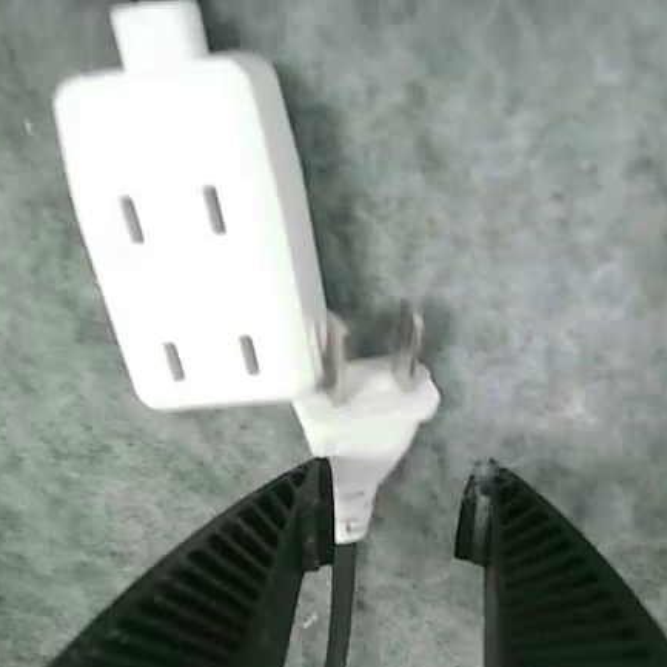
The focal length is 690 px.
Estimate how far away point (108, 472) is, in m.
0.146
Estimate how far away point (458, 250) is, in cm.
11.6
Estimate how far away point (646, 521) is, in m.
0.139
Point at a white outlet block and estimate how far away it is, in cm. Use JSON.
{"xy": [182, 230], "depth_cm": 9.7}
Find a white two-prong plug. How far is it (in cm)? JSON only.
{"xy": [372, 413], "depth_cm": 12.0}
